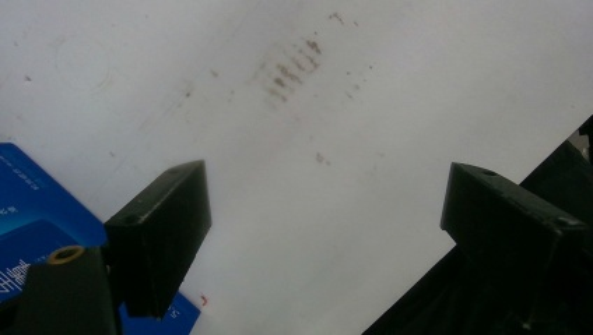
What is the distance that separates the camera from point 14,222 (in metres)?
0.23

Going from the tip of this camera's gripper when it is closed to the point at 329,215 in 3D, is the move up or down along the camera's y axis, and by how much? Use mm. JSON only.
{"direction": "down", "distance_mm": 40}

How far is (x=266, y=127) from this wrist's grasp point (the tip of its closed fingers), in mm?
184

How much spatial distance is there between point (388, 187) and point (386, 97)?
8.7 cm

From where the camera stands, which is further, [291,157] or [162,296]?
[291,157]

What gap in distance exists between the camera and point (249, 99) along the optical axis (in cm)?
28.4

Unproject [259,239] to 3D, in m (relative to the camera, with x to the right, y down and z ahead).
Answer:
(-0.037, 0.071, 0.302)

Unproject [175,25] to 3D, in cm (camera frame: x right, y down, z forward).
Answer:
(-11.1, -13.0, 27.5)

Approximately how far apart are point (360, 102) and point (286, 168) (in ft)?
0.31

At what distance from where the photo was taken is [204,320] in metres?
0.31

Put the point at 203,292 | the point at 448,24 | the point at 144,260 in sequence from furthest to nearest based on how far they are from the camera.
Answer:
the point at 203,292, the point at 448,24, the point at 144,260

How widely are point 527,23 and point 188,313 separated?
424 mm

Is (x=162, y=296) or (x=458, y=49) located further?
(x=458, y=49)

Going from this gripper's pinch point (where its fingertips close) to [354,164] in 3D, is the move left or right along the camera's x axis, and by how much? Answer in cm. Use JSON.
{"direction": "right", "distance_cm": 4.6}

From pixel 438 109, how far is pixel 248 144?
0.604 feet

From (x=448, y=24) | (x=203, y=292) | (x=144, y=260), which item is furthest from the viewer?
(x=203, y=292)

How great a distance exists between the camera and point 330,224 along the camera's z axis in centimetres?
30.1

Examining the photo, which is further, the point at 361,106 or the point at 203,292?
the point at 203,292

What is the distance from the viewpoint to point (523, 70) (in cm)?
28.4

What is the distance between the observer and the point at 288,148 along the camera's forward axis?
0.29 metres

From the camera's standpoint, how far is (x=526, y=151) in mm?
295

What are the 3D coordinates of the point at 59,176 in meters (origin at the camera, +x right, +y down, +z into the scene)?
(-0.229, 0.009, 0.291)

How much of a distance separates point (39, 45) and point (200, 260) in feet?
0.82

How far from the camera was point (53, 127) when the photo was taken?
0.28 m

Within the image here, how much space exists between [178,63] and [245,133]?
8.9 centimetres

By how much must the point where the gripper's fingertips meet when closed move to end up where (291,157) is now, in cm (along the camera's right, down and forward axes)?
(-1.5, -1.8, 17.8)

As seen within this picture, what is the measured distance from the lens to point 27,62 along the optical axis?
0.911 feet
